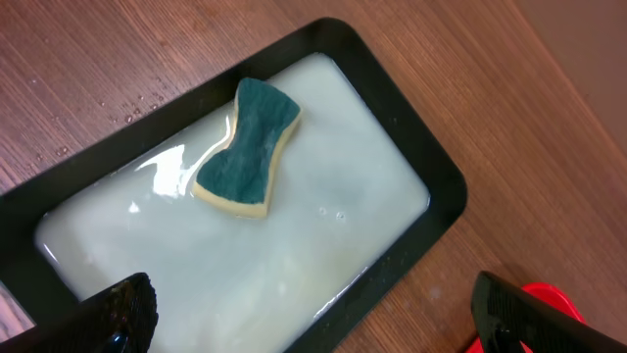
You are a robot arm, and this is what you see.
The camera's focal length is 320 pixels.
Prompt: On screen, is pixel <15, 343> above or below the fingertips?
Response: below

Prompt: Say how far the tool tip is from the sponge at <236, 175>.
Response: 13.3 centimeters

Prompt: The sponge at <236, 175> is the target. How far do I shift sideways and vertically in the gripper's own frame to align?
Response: 5.1 centimeters to the left, 2.0 centimeters down

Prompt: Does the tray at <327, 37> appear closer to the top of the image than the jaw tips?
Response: yes

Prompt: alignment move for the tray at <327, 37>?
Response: 1.2 centimeters to the right, 6.0 centimeters up

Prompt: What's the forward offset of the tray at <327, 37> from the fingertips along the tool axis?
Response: 22.1 centimeters

